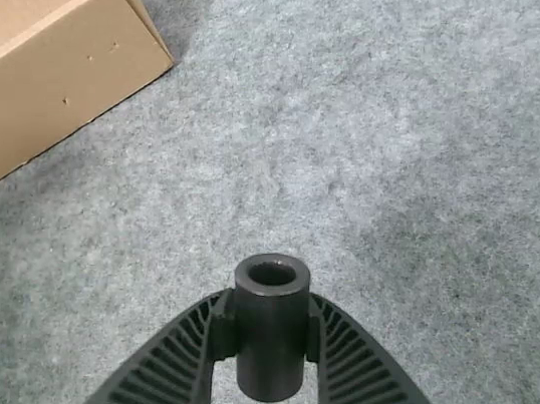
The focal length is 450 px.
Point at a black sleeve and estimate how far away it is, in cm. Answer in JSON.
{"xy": [268, 356], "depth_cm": 12.1}
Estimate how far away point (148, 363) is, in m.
0.097
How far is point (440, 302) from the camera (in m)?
0.206
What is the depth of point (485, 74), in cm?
23.4
